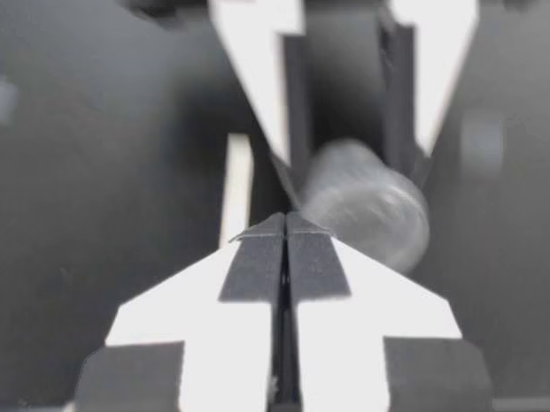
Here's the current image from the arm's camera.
| depth to pixel 65,19 | 10 inches. |
| pixel 138,228 z distance from camera | 9 inches. |
| direct distance pixel 211,199–pixel 486,105 | 5 inches. |
| depth reading for pixel 486,105 | 10 inches. |
| straight-line distance pixel 65,19 to pixel 489,81 | 8 inches. |
| measured depth of pixel 211,199 | 9 inches. |
| pixel 212,148 depth value | 9 inches. |
| pixel 177,197 camera range | 9 inches. |
